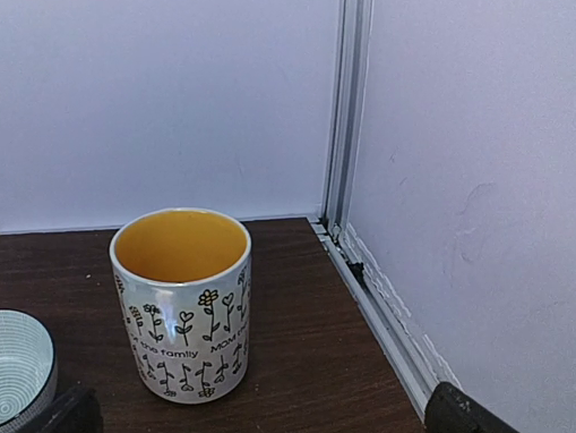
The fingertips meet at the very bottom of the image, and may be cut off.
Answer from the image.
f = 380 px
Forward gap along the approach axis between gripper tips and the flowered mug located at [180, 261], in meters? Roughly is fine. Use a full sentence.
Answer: Along where the gripper points, the separation between its tips and the flowered mug located at [180, 261] is 0.17 m.
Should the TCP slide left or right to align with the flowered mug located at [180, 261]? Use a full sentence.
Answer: In this image, the flowered mug located at [180, 261] sits on the gripper's left.
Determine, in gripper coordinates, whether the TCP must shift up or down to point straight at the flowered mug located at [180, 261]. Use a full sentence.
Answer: In the gripper frame, pointing straight at the flowered mug located at [180, 261] requires the gripper to move down.
